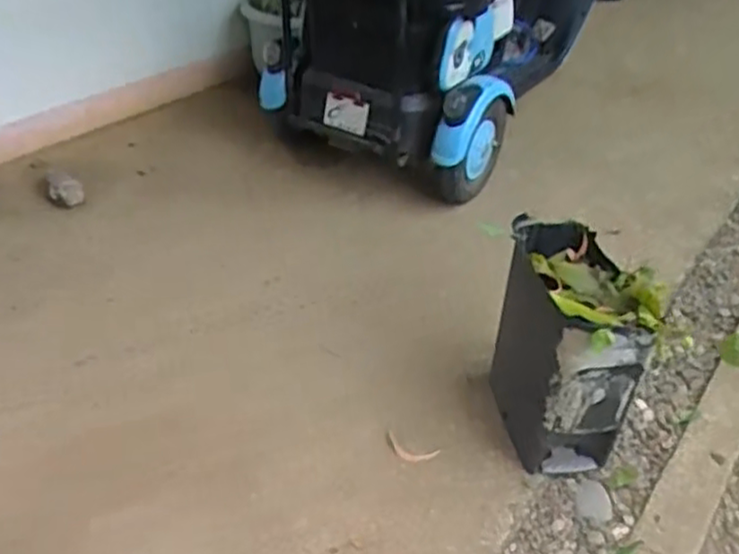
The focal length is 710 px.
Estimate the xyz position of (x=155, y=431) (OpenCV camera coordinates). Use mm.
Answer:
(-451, 326, 1502)

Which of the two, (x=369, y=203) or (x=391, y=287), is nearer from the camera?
(x=391, y=287)

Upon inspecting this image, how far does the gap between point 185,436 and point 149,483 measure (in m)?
0.16

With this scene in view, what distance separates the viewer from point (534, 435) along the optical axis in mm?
1478

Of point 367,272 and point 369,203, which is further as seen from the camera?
point 369,203

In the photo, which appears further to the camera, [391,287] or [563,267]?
[391,287]

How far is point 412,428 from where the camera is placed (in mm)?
1565

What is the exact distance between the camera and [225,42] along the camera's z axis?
266.8cm

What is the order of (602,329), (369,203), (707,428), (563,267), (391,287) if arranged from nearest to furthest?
1. (602,329)
2. (563,267)
3. (707,428)
4. (391,287)
5. (369,203)

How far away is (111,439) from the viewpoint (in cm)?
144.5

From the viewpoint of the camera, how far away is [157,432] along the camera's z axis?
150.0 cm

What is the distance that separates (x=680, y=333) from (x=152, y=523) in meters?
1.45

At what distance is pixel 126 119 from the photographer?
7.835 ft

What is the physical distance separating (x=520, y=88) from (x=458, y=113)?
652 mm

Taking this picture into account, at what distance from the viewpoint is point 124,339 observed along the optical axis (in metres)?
1.69

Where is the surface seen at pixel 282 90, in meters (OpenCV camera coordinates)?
(-0.293, -0.630, 2.411)

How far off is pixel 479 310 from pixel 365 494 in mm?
643

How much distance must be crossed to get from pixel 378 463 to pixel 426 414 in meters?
0.18

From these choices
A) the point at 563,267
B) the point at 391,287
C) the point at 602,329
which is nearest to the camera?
the point at 602,329

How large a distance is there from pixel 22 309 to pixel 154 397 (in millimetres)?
419

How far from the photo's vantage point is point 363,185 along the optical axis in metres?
2.39

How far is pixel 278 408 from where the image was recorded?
64.63 inches

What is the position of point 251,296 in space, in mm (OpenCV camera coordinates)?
(-318, 52, 1922)
